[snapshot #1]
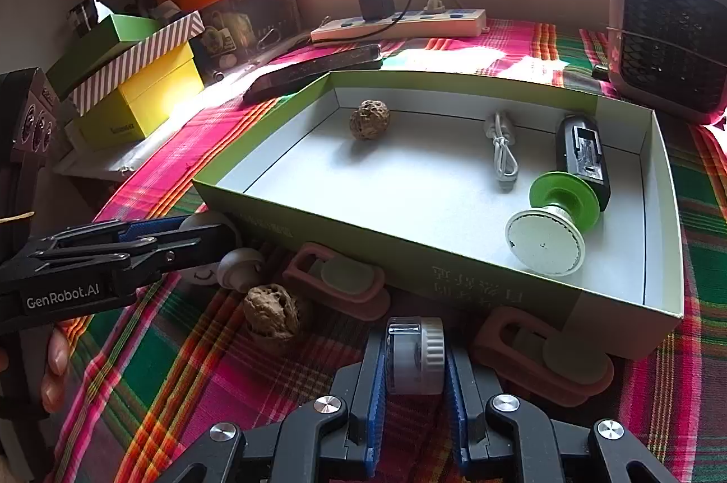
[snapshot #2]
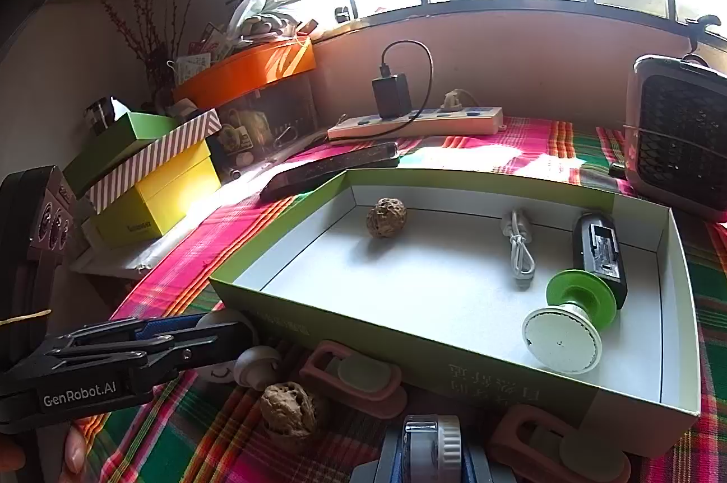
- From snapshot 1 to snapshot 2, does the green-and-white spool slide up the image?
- No
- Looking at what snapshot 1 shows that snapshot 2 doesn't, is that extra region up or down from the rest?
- Down
